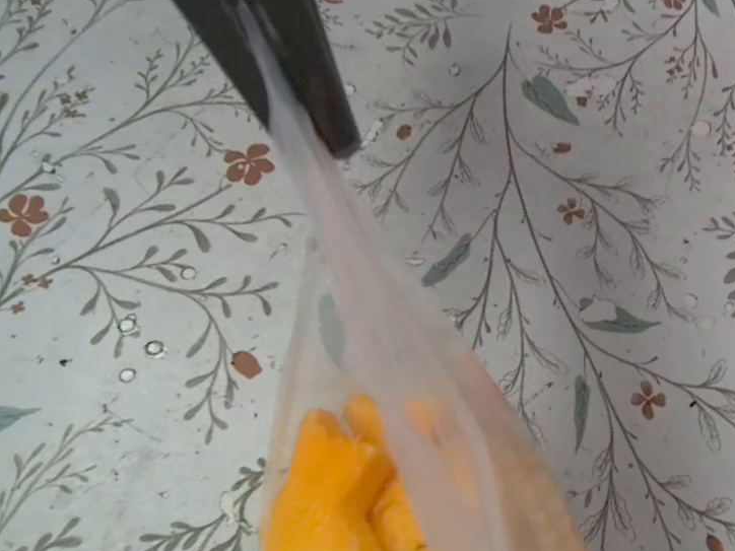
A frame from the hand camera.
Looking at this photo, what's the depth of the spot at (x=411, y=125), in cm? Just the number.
32
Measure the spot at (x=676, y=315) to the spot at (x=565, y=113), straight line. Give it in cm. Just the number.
11
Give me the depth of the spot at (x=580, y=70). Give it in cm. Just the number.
33
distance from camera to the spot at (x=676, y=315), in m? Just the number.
0.27
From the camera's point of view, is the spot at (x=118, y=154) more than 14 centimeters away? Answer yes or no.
Yes
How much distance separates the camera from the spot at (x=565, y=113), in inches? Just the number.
13
